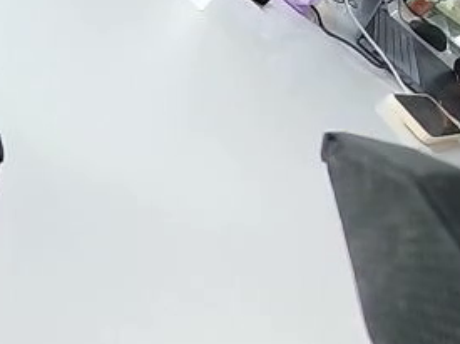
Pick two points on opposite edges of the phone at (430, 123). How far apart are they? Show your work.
True span ≈ 7.8 cm
Edges: (404, 94), (446, 141)
Span in pixels = √((446 - 404)² + (141 - 94)²) = 63 px
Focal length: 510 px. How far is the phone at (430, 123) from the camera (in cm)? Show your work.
Distance = focal length · true span / span in pixels = 510 · 7.8 / 63 = 63.1 cm
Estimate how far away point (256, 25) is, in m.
0.549
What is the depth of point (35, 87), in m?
0.281
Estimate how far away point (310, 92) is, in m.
0.507
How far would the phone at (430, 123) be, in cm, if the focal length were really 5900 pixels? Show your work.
Distance = focal length · true span / span in pixels = 5900 · 7.8 / 63 = 730.5 cm
